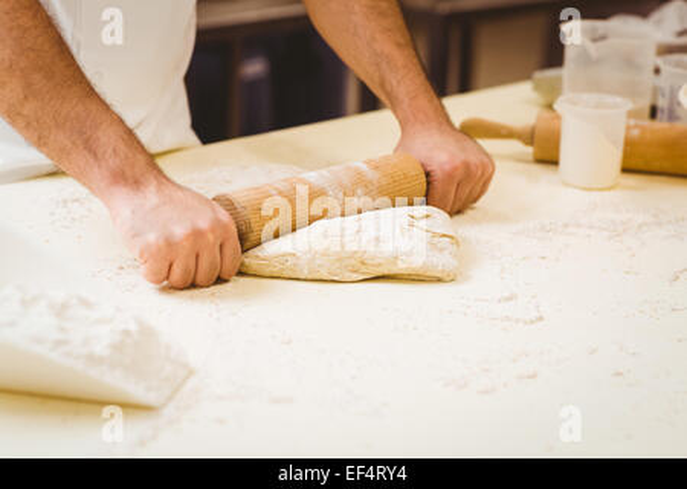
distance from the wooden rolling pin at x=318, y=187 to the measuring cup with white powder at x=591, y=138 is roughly 31.7cm
